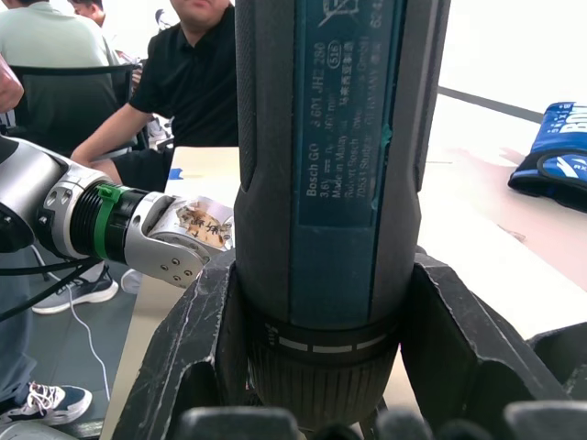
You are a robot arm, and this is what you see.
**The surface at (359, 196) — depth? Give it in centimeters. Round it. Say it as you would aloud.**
six centimetres

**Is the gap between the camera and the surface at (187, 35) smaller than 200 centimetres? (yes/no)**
yes

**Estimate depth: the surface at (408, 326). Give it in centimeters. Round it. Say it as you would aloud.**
eight centimetres

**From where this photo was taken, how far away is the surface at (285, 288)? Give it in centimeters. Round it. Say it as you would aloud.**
seven centimetres

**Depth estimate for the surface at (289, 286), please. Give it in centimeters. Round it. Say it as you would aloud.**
seven centimetres

